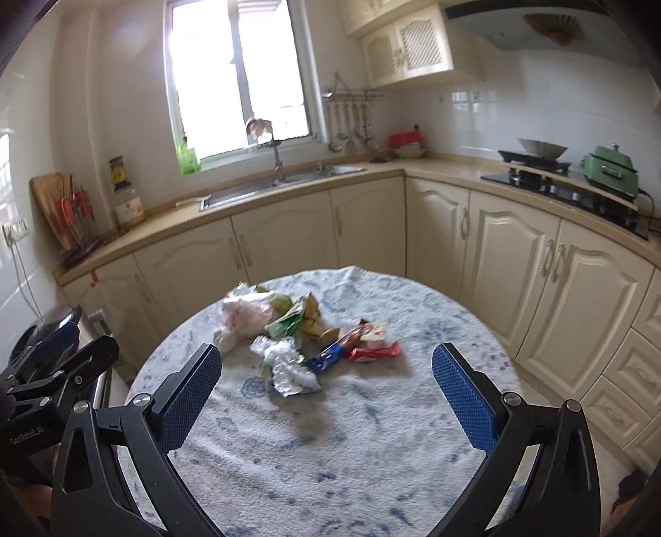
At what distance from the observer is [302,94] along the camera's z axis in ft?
4.541

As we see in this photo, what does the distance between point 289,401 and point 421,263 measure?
115.3cm

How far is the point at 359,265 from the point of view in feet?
4.085

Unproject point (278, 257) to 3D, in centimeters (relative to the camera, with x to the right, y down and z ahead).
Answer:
(-19.0, -5.9, 104.7)

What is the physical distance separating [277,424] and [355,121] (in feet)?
5.603

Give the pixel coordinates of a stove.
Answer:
[549,177]

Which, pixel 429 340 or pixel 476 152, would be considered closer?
pixel 429 340

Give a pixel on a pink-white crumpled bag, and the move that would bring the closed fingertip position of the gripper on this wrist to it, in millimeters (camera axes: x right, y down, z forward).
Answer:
(243, 313), offset (-123, 26, 236)

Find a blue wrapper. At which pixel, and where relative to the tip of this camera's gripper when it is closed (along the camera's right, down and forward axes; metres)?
(328, 355), offset (0.004, 0.069, 0.180)

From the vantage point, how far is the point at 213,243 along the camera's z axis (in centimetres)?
90.6

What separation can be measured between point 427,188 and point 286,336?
3.272 ft

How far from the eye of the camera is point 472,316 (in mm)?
340

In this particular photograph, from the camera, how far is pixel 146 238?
2.564 feet

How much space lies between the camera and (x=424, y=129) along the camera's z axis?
149.0 centimetres

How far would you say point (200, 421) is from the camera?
243 millimetres

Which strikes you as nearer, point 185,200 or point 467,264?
point 467,264

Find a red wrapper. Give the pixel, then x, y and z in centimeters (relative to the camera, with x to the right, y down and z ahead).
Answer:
(373,352), at (6.0, 10.0, 30.2)

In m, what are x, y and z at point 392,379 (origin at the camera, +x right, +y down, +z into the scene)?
(0.080, 0.129, 0.276)

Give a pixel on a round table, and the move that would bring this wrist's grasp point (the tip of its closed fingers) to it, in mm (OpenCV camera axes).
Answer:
[371, 447], offset (45, 137, 77)

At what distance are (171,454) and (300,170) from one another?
147.9 centimetres

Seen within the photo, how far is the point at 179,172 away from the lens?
1.163 meters

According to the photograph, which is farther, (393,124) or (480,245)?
(393,124)
